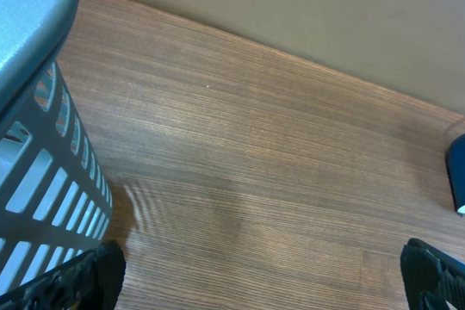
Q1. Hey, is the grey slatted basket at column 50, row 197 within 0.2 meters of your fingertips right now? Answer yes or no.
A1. Yes

